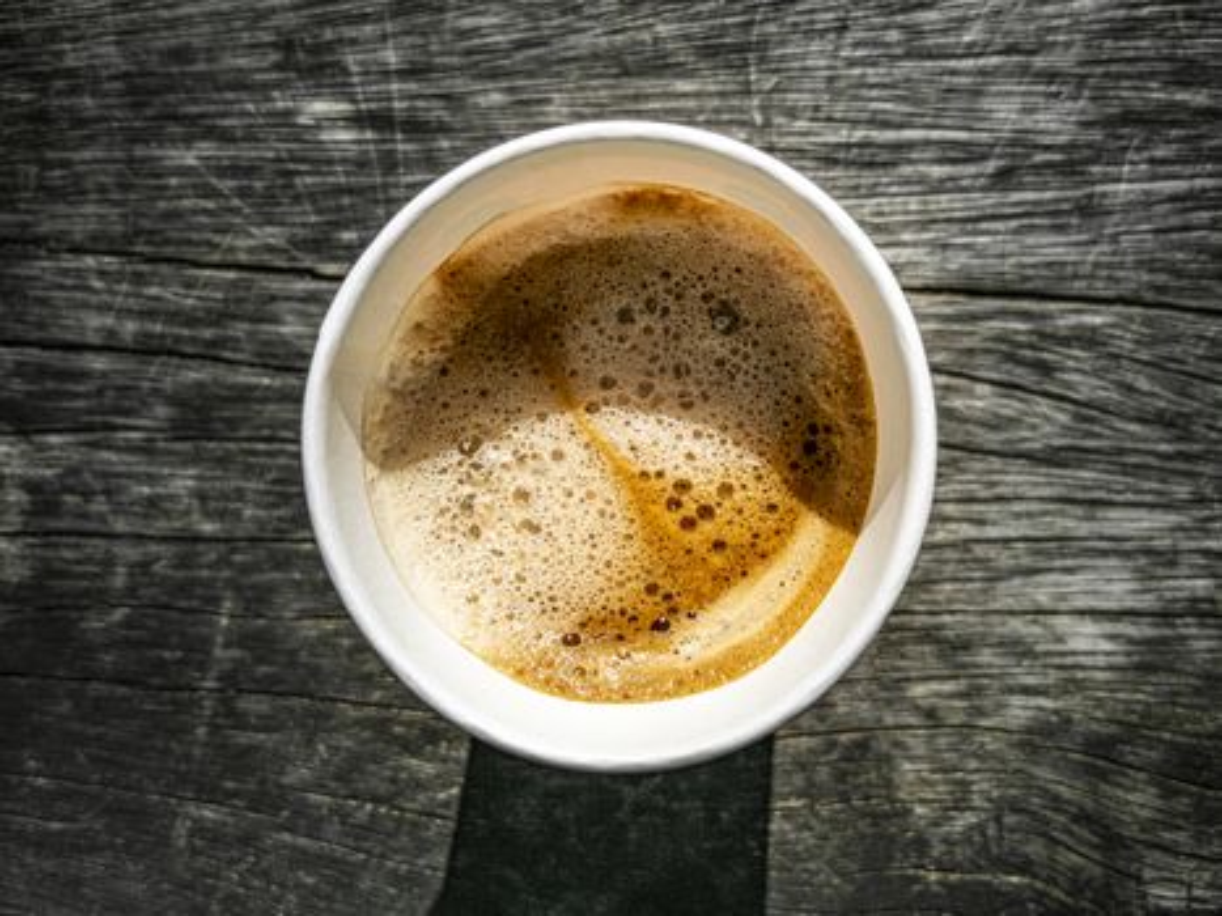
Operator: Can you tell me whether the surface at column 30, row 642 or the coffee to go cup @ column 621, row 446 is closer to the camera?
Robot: The coffee to go cup @ column 621, row 446
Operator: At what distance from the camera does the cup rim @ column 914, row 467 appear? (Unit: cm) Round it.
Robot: About 24 cm
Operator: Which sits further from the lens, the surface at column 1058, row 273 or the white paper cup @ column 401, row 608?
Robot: The surface at column 1058, row 273
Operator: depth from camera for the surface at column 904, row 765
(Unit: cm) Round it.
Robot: About 30 cm
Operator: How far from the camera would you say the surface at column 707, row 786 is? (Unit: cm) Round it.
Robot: About 31 cm
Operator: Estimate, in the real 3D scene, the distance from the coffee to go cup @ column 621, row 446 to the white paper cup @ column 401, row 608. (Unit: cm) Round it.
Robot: About 4 cm
